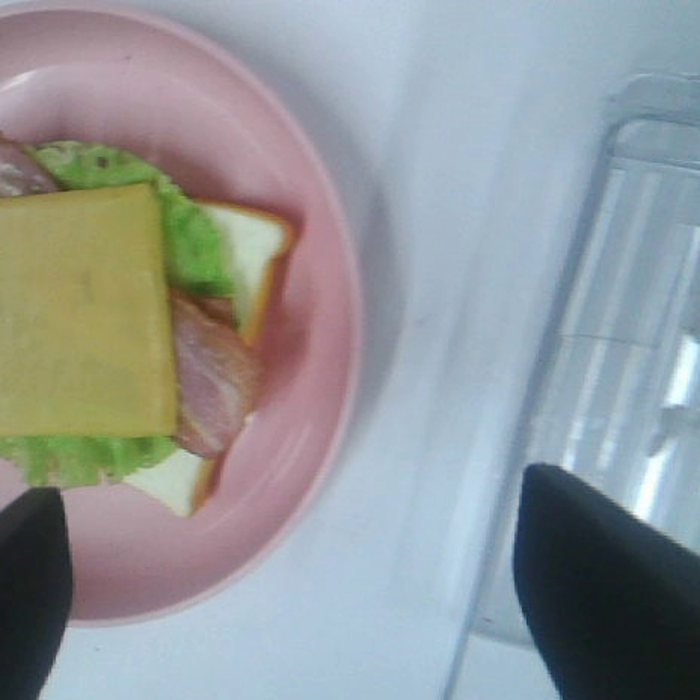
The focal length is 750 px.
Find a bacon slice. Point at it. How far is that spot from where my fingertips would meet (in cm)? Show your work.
Where the fingertips would meet: pixel (278, 530), depth ~ 12.0 cm
Bacon slice: pixel (219, 370), depth ~ 23.5 cm
Forward = object depth - fingertip depth = 23.5 - 12.0 = 11.5 cm
Right of the fingertips ~ -1.8 cm
Down from the fingertips ~ -2.0 cm
Total distance = sqrt(forward**2 + right**2 + down**2) = sqrt(11.5**2 + (-1.8)**2 + (-2.0)**2) = 11.8 cm
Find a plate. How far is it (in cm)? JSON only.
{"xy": [41, 71], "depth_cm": 25.9}
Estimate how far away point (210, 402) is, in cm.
23.8
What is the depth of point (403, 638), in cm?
28.1
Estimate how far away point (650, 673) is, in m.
0.082
